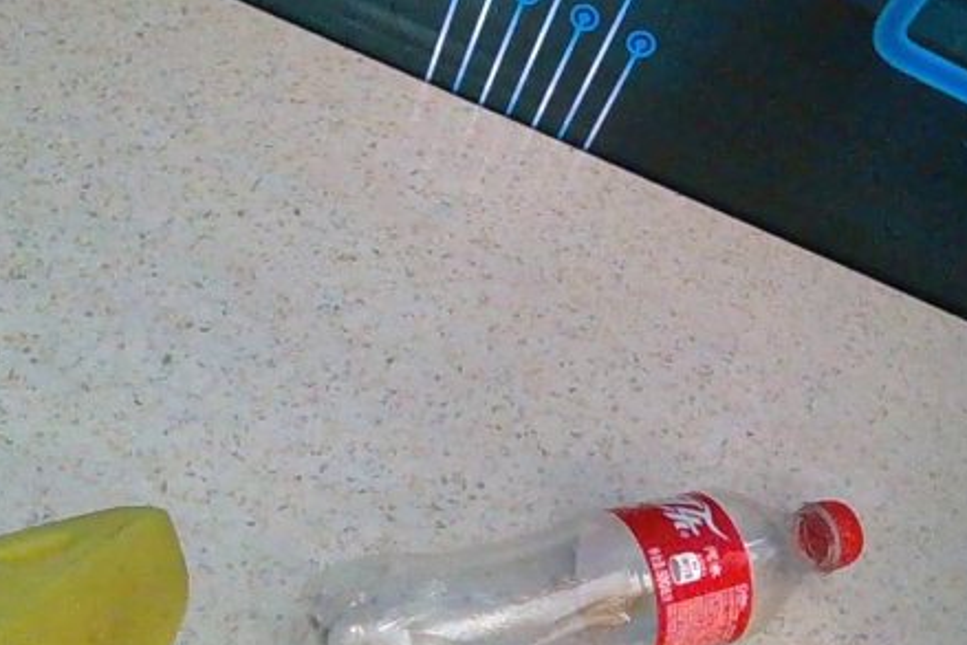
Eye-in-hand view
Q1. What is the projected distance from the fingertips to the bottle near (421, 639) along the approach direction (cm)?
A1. That'd be 12.7 cm.

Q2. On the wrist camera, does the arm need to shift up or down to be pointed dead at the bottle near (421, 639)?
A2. Down, toward the bottle near (421, 639).

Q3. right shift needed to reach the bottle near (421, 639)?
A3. No

